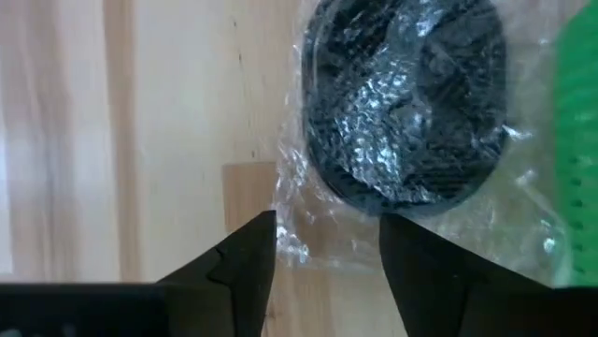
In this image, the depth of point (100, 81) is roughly 119 mm.
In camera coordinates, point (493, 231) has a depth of 113 mm.
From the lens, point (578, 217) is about 103 mm away.
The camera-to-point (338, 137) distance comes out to 112 mm.
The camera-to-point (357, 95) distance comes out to 112 mm.
